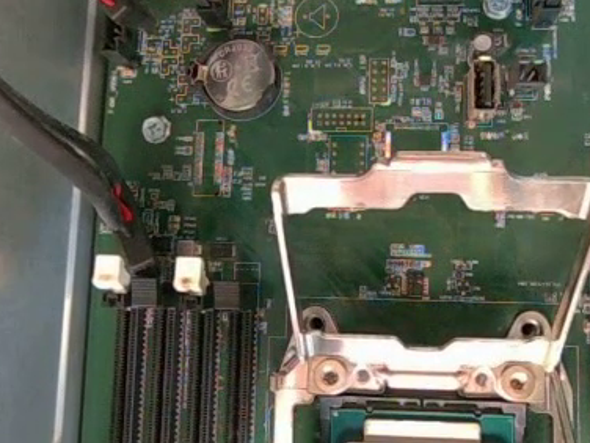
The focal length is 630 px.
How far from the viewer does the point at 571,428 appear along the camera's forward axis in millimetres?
152

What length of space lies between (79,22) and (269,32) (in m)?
0.051

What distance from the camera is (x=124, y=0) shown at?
160 millimetres

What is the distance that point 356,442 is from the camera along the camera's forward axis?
0.154 meters

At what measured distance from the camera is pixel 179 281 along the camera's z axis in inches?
6.07

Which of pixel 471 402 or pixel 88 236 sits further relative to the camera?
pixel 88 236

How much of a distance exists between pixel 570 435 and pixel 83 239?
136 mm

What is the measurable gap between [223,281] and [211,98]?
2.03 inches

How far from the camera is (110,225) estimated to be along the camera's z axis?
14.5 centimetres

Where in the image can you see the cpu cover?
[443,178]

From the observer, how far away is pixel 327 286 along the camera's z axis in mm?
166

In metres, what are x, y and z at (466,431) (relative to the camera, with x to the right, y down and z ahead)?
(0.042, 0.051, 0.151)

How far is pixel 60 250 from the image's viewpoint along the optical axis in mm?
167

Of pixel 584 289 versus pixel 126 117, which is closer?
pixel 584 289

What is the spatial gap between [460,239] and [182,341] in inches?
3.05

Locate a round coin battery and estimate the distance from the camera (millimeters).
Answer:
(244, 79), 169 millimeters

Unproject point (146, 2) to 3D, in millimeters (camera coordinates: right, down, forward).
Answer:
(-43, -64, 183)

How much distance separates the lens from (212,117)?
17.6cm
